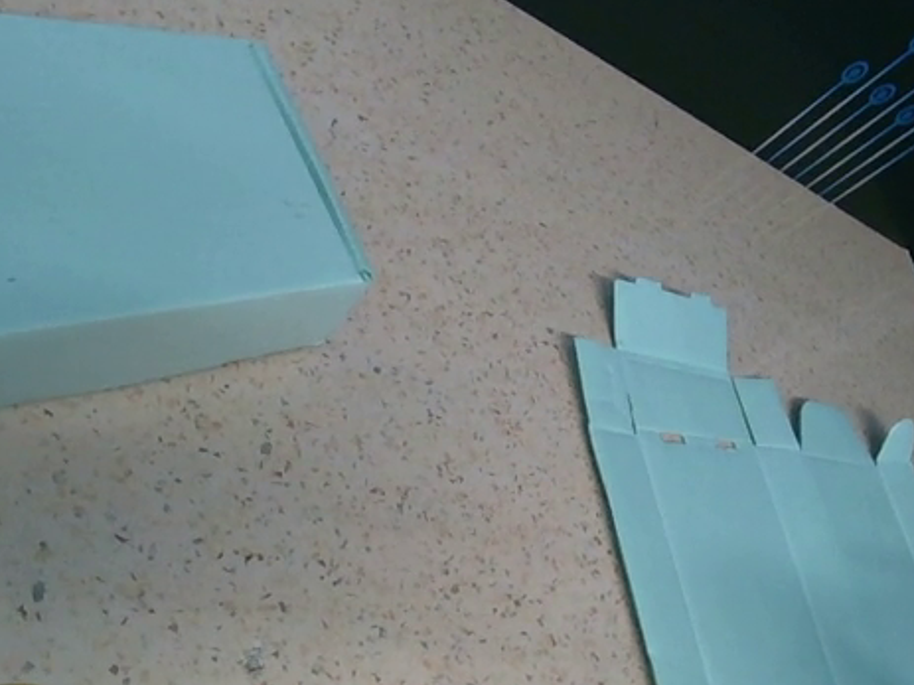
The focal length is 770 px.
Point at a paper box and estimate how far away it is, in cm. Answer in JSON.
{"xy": [44, 208], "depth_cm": 20.5}
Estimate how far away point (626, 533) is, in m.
0.34
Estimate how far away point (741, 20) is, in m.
0.51
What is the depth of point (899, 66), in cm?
54.6
